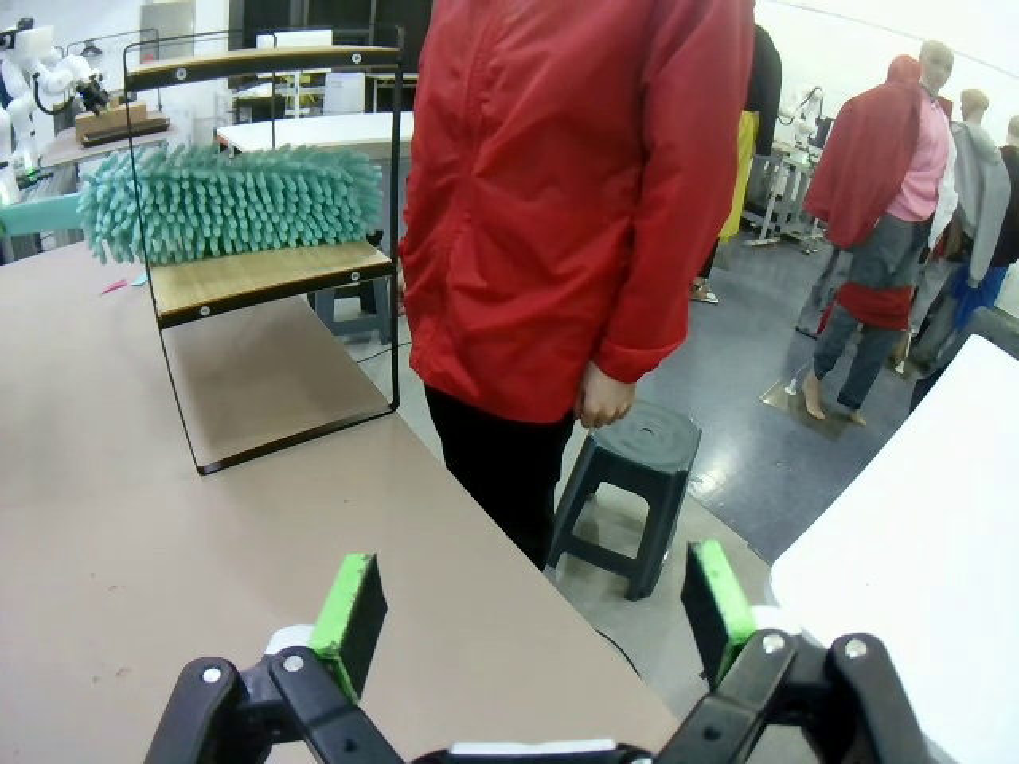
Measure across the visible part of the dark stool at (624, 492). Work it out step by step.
Actual size ~ 42.5 cm
Edges: (600, 566), (654, 405)
Size in pixels = sqrt((654 - 600)**2 + (566 - 405)**2) = 170 px
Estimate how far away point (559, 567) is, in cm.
144.3
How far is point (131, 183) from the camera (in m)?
0.393
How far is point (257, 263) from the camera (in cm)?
45.4
